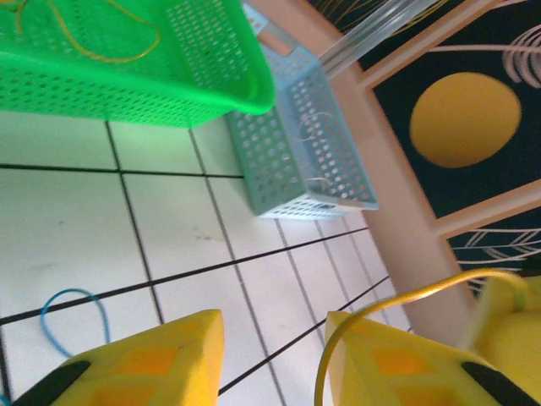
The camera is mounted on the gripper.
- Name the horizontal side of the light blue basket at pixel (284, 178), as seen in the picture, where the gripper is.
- Left
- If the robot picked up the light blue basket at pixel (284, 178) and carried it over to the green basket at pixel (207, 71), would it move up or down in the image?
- Up
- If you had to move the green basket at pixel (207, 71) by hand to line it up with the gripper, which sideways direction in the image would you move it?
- Right
